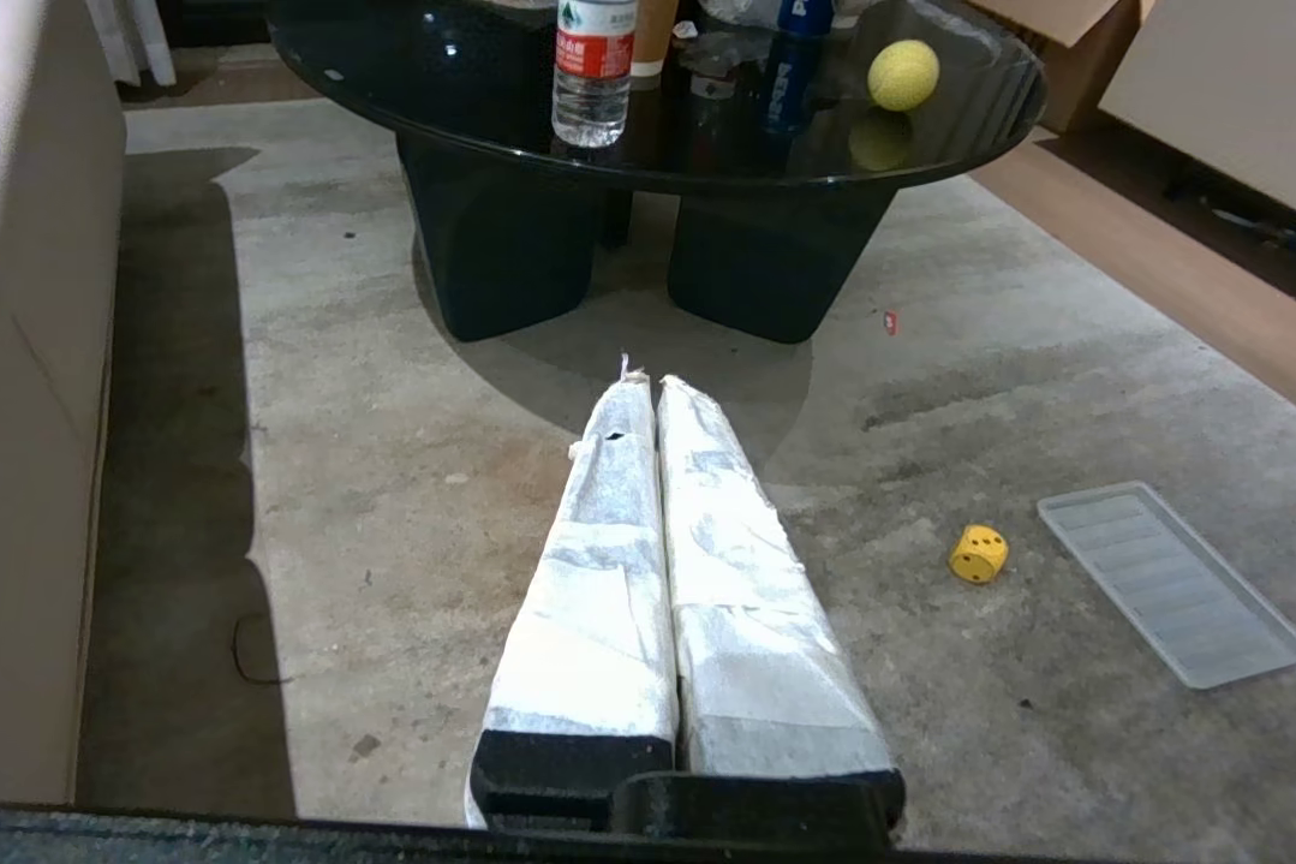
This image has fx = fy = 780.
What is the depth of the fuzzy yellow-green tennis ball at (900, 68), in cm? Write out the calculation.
Physical size ≈ 6.4 cm
Opposite edges: (889, 45), (918, 104)
Size in pixels = √((918 - 889)² + (104 - 45)²) = 66 px
Depth = focal length × physical size / size in pixels = 780 × 6.4 / 66 = 75.6 cm
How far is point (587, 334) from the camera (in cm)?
117.9
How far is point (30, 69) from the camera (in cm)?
75.4
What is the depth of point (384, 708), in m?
0.754
